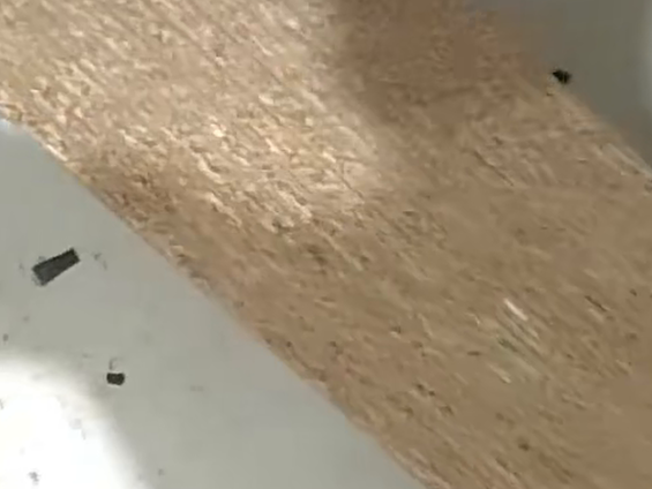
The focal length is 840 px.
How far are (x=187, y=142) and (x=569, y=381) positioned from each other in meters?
0.183

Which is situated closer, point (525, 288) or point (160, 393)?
point (525, 288)

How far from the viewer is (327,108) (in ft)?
1.083

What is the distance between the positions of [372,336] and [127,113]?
13.4 cm

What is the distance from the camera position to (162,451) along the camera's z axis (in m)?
0.466

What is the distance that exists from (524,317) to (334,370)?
8.1cm

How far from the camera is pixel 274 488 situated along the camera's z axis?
0.470m

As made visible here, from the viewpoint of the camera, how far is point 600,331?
0.343 metres

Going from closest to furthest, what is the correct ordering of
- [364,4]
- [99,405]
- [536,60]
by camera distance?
[364,4] < [536,60] < [99,405]

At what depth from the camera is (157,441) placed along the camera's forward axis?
18.34 inches

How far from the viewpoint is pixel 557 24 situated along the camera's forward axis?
0.419 metres

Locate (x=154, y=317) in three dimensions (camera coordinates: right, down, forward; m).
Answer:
(-0.091, 0.039, 0.450)

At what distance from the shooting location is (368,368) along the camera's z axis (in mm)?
350

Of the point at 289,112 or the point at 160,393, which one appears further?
the point at 160,393

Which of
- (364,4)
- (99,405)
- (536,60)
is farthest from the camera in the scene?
(99,405)

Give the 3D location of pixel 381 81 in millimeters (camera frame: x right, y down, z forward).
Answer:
(22, -65, 328)

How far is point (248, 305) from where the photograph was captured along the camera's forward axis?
0.346m

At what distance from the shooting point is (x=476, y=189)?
0.334m

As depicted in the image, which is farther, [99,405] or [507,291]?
[99,405]

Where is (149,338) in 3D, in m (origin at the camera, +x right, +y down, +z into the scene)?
(-0.094, 0.050, 0.453)

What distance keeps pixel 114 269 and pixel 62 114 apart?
0.135 m

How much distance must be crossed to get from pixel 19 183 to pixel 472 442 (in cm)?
26.5

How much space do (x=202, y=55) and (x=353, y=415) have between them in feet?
0.525
